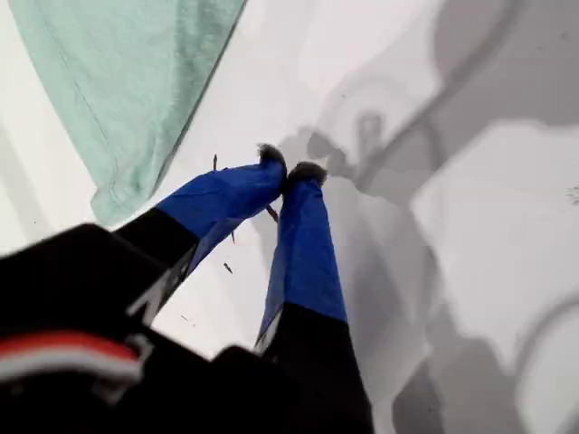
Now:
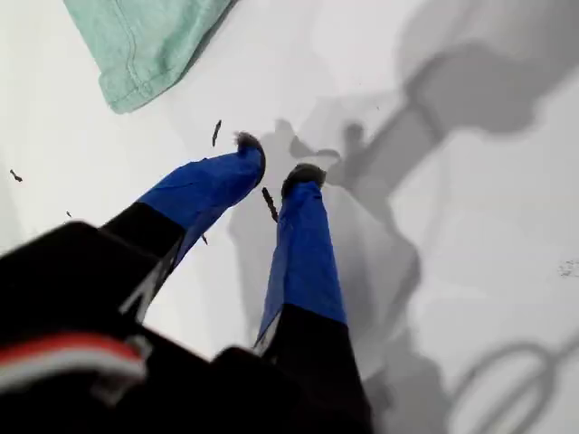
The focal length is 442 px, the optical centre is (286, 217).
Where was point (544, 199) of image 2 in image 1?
[530, 129]
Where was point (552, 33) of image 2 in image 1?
out of view
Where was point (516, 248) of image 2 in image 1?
[520, 189]
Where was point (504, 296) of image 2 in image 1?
[526, 244]
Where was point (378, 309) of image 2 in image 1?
[404, 296]
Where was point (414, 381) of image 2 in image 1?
[464, 367]
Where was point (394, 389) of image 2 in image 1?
[447, 382]
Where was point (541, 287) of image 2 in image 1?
[562, 224]
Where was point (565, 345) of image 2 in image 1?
out of view
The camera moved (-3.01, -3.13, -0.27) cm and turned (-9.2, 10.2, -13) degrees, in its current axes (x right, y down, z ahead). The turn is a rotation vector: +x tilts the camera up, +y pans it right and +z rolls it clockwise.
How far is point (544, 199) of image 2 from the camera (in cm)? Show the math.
Match in image 1: (530, 129)
Lens distortion: small
Without the rotation = (530, 129) rotated by (9.2, -10.2, 13) degrees = (463, 110)
Disparity in y = 110 - 199 = -89 px
Pixels from centre = 110 - 217 = -107 px
Depth = (focal length * move down - pixels from centre * move ahead) / disparity = (442 * (-3.13) - (-107) * (-0.27)) / (-89) = (-1383.46 - 28.89) / (-89) = -1412.35 / (-89) = 15.9 cm
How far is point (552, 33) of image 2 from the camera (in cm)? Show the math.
Match in image 1: out of view, so can't triangulate
Depth by eye: about 14.8 cm
